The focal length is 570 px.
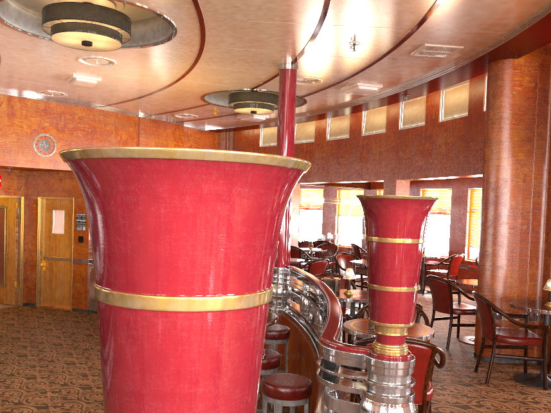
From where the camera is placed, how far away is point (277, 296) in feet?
21.7

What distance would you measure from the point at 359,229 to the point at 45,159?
23.6ft

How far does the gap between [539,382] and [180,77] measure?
5422 millimetres

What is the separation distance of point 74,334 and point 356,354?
645cm

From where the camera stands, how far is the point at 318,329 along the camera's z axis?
5.03 meters

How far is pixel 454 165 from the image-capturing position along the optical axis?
7.87m

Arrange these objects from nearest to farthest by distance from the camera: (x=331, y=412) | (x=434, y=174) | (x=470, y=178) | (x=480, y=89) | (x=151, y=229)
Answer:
(x=151, y=229) → (x=331, y=412) → (x=480, y=89) → (x=434, y=174) → (x=470, y=178)

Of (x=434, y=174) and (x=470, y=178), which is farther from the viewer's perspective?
(x=470, y=178)

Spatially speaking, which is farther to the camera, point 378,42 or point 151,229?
point 378,42

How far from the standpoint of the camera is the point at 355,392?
277 centimetres

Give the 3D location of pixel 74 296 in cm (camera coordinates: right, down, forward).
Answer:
(-353, 159, 990)

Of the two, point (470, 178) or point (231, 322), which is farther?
point (470, 178)

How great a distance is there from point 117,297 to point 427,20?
482cm

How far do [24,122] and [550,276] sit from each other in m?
7.78

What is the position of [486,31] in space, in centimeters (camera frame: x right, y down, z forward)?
(190, -158, 528)

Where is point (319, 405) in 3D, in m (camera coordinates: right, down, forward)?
(0.24, 1.11, 3.15)

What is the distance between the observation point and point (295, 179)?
2.83ft

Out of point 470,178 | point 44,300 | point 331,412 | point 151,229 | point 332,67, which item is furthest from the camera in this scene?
point 470,178

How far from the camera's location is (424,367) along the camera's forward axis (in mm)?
3390

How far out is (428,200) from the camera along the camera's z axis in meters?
2.63

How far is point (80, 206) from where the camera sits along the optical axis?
32.4 ft

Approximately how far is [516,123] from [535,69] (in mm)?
595

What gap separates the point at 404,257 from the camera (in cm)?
264
